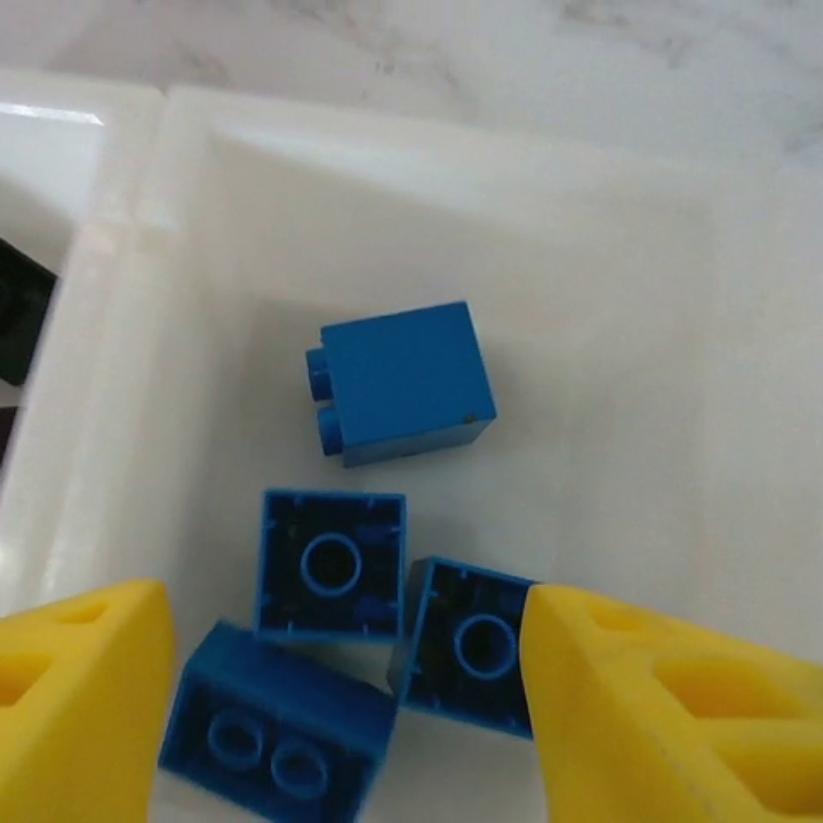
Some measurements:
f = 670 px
| the blue lego at pixel (402, 378) distance along gripper axis | 8 centimeters |
| the blue brick at pixel (455, 659) target offset from the gripper tips | Right by 2 centimeters, down by 4 centimeters and forward by 3 centimeters |
| required lateral move for the blue lego at pixel (402, 378) | Right |
